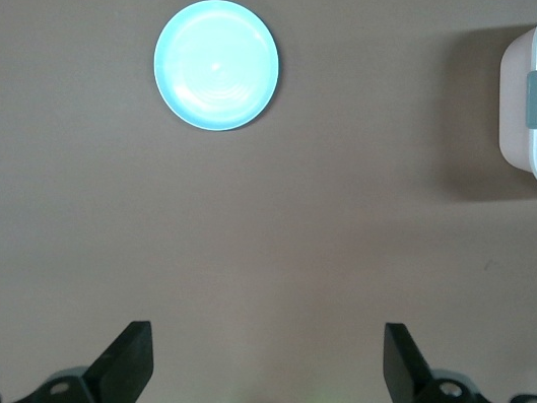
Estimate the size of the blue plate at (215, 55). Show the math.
Actual size: about 18.6 cm
Edges: (216, 0), (216, 130)
Size in the image = 130 - 0 = 130 px
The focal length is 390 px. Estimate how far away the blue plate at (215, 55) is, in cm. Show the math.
Distance = focal length * actual size / size in the image = 390 * 18.6 / 130 = 55.8 cm
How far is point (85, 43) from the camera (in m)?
0.592
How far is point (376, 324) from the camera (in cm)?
65.9
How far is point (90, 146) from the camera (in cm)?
61.9
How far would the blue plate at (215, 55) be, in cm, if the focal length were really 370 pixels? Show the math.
Distance = focal length * actual size / size in the image = 370 * 18.6 / 130 = 52.9 cm
